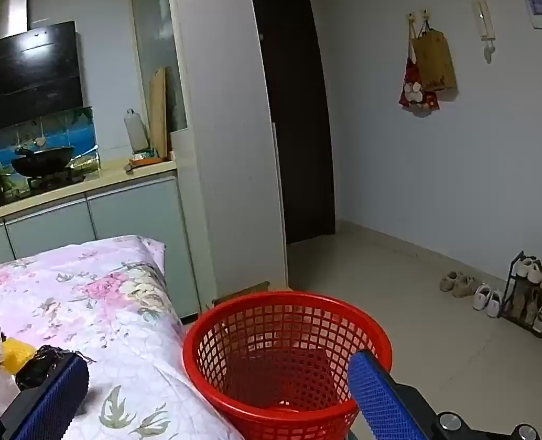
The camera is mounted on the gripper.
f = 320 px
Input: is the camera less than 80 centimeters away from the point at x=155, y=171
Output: no
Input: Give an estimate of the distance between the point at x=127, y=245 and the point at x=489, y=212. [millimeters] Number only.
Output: 1763
